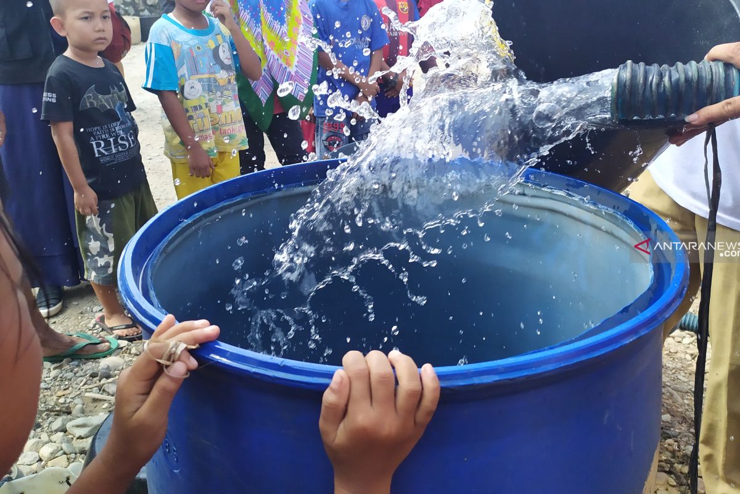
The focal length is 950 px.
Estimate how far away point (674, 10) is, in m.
1.587
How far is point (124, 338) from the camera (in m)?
2.303
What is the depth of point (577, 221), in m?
1.545
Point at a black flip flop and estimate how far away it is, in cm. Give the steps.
Location: (117, 328)
Edge pixels: (95, 320), (142, 338)
Size in pixels = √((142 − 95)² + (338 − 320)²) = 50 px
Actual size ≈ 12.3 cm
Distance = focal length × actual size / size in pixels = 950 × 12.3 / 50 = 233.7 cm
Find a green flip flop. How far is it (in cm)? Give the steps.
Location: (82, 345)
Edge pixels: (44, 357), (118, 341)
Size in pixels = √((118 − 44)² + (357 − 341)²) = 76 px
Actual size ≈ 17.6 cm
Distance = focal length × actual size / size in pixels = 950 × 17.6 / 76 = 220.0 cm
